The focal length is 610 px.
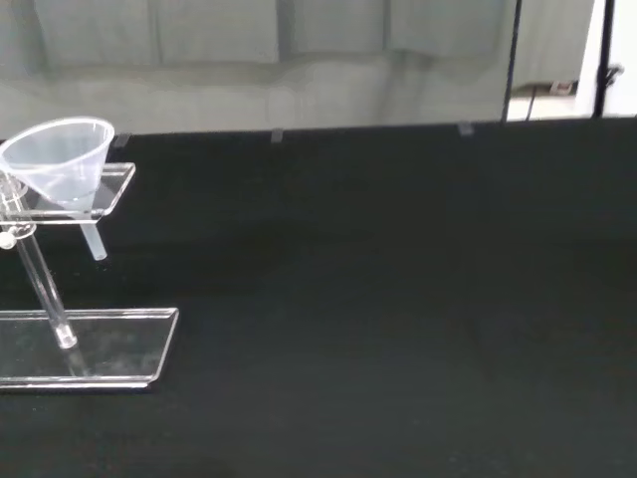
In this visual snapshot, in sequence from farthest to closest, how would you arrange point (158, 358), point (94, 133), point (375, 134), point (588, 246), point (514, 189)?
point (375, 134), point (514, 189), point (588, 246), point (158, 358), point (94, 133)

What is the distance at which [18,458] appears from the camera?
0.509 m

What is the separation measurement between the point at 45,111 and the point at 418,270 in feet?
3.394

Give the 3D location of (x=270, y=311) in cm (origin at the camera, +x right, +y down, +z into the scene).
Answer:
(-5.4, 7.5, 63.8)

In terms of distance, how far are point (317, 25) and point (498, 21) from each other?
0.371 m

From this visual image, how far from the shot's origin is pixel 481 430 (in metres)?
0.510

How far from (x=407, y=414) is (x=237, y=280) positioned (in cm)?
25.3

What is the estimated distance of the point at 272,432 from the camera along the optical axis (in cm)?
51.8

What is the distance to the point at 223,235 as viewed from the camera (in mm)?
753

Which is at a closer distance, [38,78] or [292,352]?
[292,352]

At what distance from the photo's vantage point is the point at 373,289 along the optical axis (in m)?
0.660

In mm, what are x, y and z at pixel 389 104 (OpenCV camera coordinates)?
(154, -306, 1369)

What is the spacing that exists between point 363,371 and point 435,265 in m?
0.178

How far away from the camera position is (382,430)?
0.514m

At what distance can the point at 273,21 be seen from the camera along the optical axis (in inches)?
48.08

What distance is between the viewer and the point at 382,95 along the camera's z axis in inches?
53.30

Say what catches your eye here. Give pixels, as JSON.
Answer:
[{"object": "funnel", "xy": [61, 159]}]

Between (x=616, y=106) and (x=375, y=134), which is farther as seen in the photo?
(x=616, y=106)
